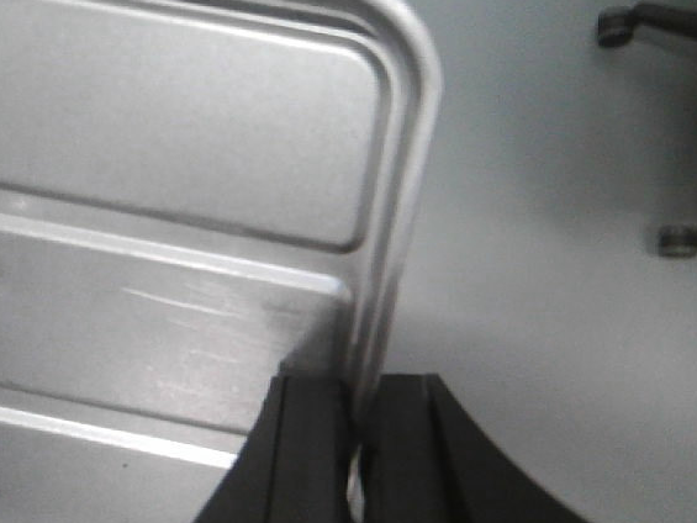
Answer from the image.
Input: what is distance of pixel (643, 1) to the camera
Use meters. Digits only.
Output: 1.043
Input: what is distance of pixel (532, 125) to the camera
Use meters. Digits only.
Output: 1.025
Input: what is distance of pixel (63, 274) to the camera
Use meters. Digits only.
Output: 0.120
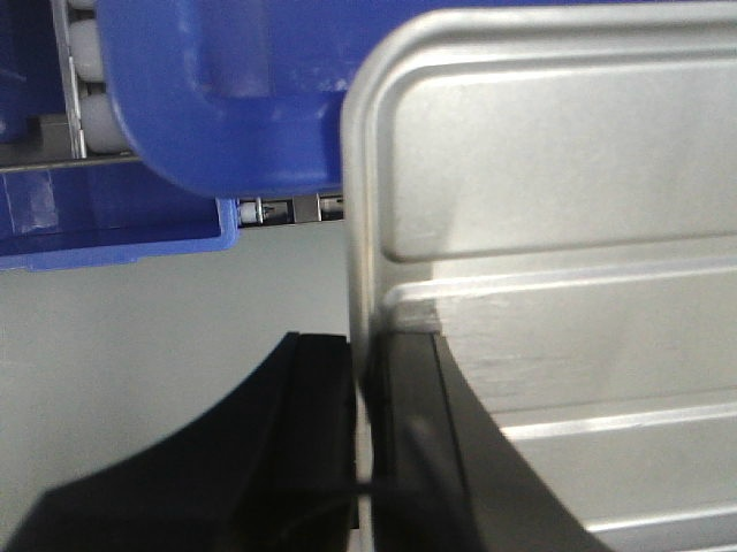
Input: what is distance of pixel (707, 82) to the camera
Use meters. Digits only.
Output: 0.118
Input: what is distance of pixel (666, 227) to the camera
Use meters. Digits only.
Output: 0.127
Input: what is distance of pixel (624, 59) to the camera
Use meters. Digits only.
Output: 0.113
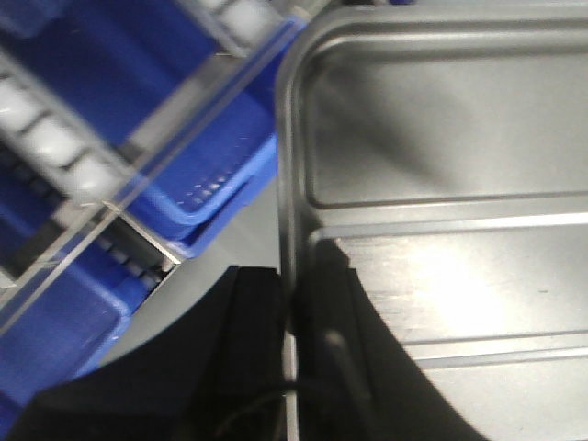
Input: what is distance of pixel (385, 18) to the camera
Use meters. Digits only.
Output: 0.108
Input: what is distance of pixel (391, 155) to the camera
Use meters. Digits only.
Output: 0.124
Input: what is distance of pixel (492, 396) to the camera
Use meters. Digits only.
Output: 0.147
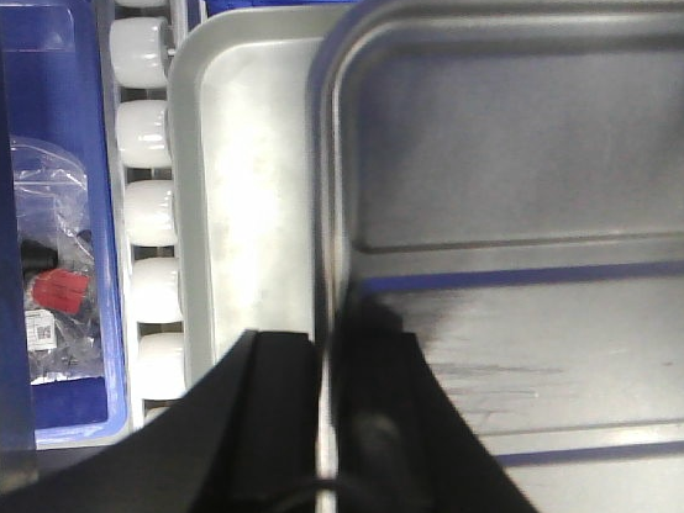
Input: what is distance of pixel (622, 500) to the camera
Use meters. Digits only.
Output: 0.146
Input: what is distance of pixel (340, 417) to the camera
Use meters. Digits only.
Output: 0.097
Input: what is distance of pixel (551, 496) to the camera
Use meters. Digits only.
Output: 0.146
